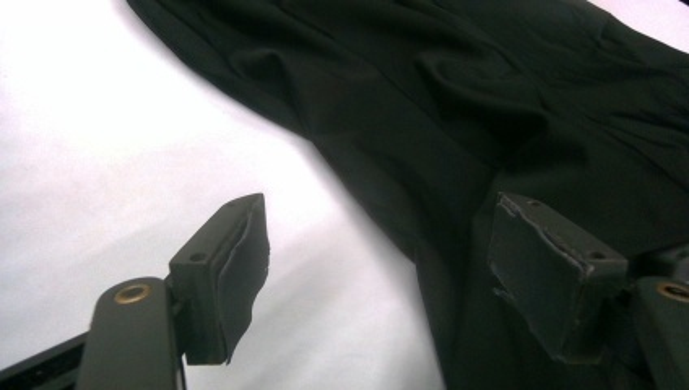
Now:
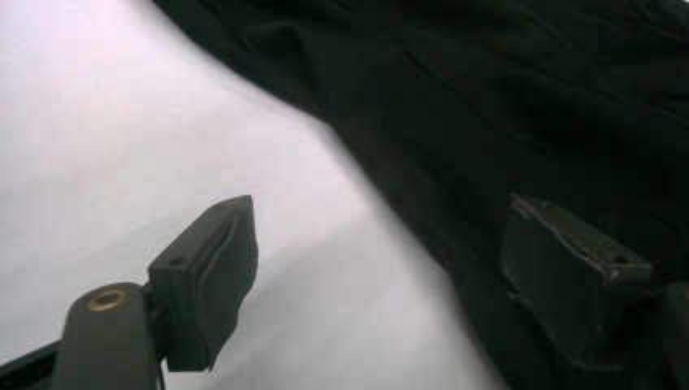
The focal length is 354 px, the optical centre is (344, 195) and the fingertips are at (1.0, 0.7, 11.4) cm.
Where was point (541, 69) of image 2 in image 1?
[504, 92]
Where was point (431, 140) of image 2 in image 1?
[402, 155]
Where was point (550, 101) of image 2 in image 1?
[510, 122]
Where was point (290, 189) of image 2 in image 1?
[273, 199]
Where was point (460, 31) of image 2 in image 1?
[431, 58]
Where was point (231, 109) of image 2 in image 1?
[220, 127]
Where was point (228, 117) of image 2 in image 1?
[217, 134]
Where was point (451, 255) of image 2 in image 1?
[420, 255]
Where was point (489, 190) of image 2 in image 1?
[454, 201]
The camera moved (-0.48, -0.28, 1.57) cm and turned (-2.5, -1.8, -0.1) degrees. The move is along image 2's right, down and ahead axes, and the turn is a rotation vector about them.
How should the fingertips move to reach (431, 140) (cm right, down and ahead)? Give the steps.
Same point in image 1: (402, 155)
Lens distortion: small
With the camera's turn undone = (402, 155) rotated by (2.5, 1.8, 0.1) degrees = (414, 139)
Parallax in x = 414 - 431 = -17 px
Pixels from centre = 414 - 344 = 70 px
Depth = (focal length * move right - pixels from centre * move ahead) / parallax = (354 * (-0.48) - 70 * 1.57) / (-17) = (-169.92 - 109.9) / (-17) = -279.82 / (-17) = 16.5 cm
Right of the camera = (x - centre x) * depth / focal length = (431 - 344) * 16.5 / 354 = 4.1 cm
Down from the camera = (y - centre y) * depth / focal length = (140 - 195) * 16.5 / 354 = -2.6 cm
From the fingertips = (right, down, depth) - fingertips = (4.1, -2.6, 16.5) - (1.0, 0.7, 11.4) = (3.1, -3.3, 5.1) cm
Between the fingers? no
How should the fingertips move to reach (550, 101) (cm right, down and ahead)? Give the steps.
Same point in image 1: (510, 122)
Lens distortion: small
With the camera's turn undone = (510, 122) rotated by (2.5, 1.8, 0.1) degrees = (526, 105)
Parallax in x = 526 - 550 = -24 px
Pixels from centre = 526 - 344 = 182 px
Depth = (focal length * move right - pixels from centre * move ahead) / parallax = (354 * (-0.48) - 182 * 1.57) / (-24) = (-169.92 - 285.74) / (-24) = -455.66 / (-24) = 19.0 cm
Right of the camera = (x - centre x) * depth / focal length = (550 - 344) * 19.0 / 354 = 11.1 cm
Down from the camera = (y - centre y) * depth / focal length = (101 - 195) * 19.0 / 354 = -5.0 cm
From the fingertips = (right, down, depth) - fingertips = (11.1, -5.0, 19.0) - (1.0, 0.7, 11.4) = (10.1, -5.7, 7.6) cm
Between the fingers? no
